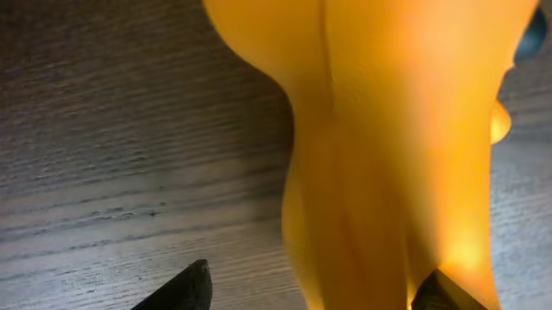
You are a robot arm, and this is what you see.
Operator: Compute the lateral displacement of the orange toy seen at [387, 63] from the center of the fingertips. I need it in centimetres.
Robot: right: 2.2 centimetres
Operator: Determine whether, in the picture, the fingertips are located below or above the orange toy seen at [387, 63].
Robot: below
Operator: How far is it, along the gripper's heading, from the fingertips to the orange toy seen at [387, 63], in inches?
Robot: 0.4 inches
